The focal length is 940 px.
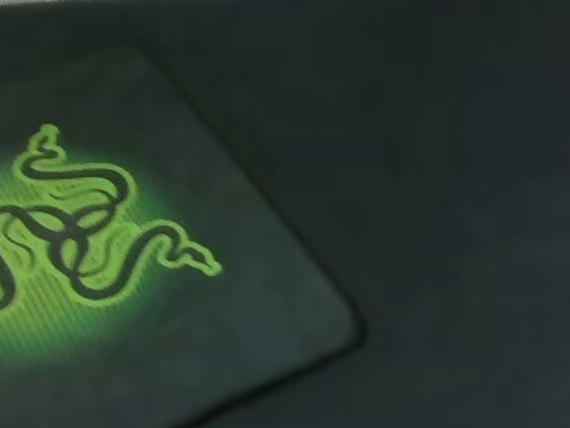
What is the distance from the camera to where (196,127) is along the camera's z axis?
21.42 inches

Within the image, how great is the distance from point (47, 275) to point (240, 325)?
0.10 meters

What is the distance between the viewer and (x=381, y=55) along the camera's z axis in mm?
596

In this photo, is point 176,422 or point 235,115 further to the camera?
point 235,115

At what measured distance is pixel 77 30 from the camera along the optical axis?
61.2cm

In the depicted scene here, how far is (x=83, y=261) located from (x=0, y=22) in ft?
0.73

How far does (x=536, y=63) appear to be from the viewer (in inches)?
23.26

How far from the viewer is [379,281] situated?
1.535ft

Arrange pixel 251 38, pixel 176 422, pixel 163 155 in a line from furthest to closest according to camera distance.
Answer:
pixel 251 38, pixel 163 155, pixel 176 422

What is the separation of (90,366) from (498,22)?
355 millimetres

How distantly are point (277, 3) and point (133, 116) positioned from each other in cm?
14.5

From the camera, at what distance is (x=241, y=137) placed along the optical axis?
543mm

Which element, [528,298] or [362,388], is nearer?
[362,388]

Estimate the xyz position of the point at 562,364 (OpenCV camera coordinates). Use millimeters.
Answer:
(128, 69, 433)

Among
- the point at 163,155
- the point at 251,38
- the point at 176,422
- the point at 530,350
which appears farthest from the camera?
the point at 251,38

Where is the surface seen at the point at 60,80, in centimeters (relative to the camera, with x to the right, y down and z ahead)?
(-13.6, -8.0, 57.5)

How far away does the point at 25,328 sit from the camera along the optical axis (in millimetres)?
444

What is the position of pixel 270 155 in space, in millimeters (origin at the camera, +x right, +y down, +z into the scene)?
(-8, -33, 531)

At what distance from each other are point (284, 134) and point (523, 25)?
187 millimetres

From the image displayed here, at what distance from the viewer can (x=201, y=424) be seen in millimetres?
413

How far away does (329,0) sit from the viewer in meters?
0.64

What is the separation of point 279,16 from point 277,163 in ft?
0.47

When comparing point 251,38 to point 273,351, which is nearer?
point 273,351
